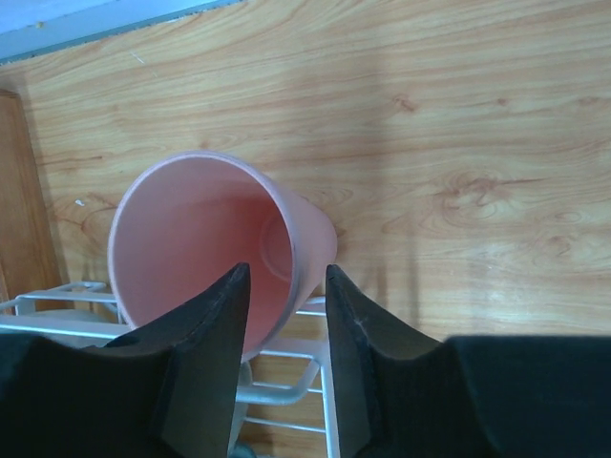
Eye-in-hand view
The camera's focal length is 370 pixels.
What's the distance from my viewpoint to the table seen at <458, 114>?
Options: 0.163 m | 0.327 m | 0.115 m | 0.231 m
0.231 m
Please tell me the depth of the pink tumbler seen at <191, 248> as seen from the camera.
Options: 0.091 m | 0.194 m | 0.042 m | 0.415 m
0.194 m
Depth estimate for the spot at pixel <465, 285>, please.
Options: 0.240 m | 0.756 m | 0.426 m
0.240 m
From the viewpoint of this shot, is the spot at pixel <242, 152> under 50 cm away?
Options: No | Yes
Yes
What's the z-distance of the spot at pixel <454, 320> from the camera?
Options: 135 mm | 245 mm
245 mm
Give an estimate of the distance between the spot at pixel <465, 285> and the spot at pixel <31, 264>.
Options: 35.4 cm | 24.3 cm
35.4 cm
